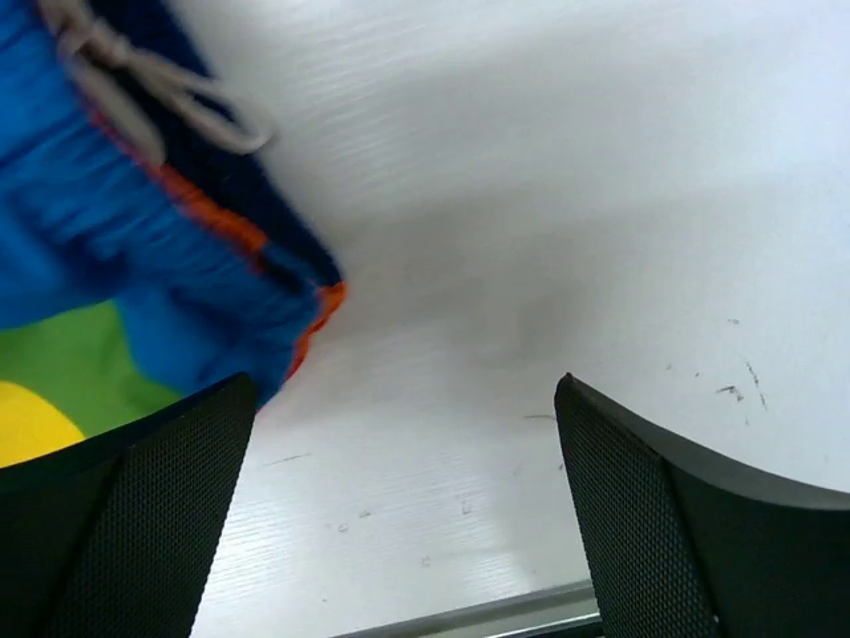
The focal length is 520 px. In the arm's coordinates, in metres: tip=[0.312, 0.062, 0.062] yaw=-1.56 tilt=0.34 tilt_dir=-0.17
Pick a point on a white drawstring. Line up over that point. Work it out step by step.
White drawstring: pixel (84, 36)
Where the gripper would land: (400, 296)
Error right in the picture: about -0.083 m
Error up in the picture: about 0.086 m
Picture right, in the arm's axes = (cos(yaw), sin(yaw)) = (cos(-1.56), sin(-1.56)) = (0.011, -1.000)
Picture up, in the arm's axes = (-sin(yaw), cos(yaw)) = (1.000, 0.011)
Move = error right * picture right + error up * picture up = -0.083 * (0.011, -1.000) + 0.086 * (1.000, 0.011) = (0.085, 0.084) m
Goal = tip + move = (0.312, 0.062) + (0.085, 0.084) = (0.397, 0.146) m
Length of the move = sqrt(0.085^2 + 0.084^2) = 0.120 m
Lined up before moving (within 0.02 m)? 0.120 >= 0.02, so no
